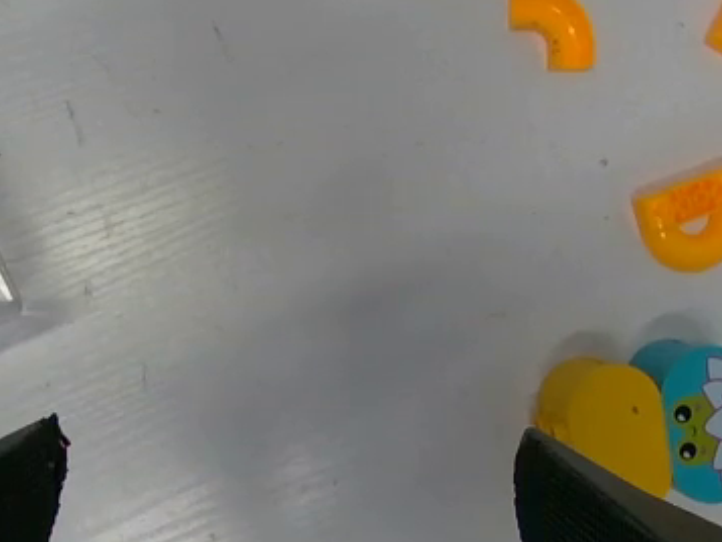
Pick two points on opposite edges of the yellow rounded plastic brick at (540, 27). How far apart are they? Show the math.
Physical span ≈ 3.2 cm
Endpoints: (510, 27), (591, 27)
Span in the image = 591 − 510 = 81 px
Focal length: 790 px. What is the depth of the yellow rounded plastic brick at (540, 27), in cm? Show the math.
Depth = focal length × physical span / span in the image = 790 × 3.2 / 81 = 31.2 cm
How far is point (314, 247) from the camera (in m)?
0.316
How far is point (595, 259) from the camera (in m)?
0.328
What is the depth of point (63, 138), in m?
0.303
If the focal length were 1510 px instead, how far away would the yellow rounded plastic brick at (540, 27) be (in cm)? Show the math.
Depth = focal length × physical span / span in the image = 1510 × 3.2 / 81 = 59.7 cm
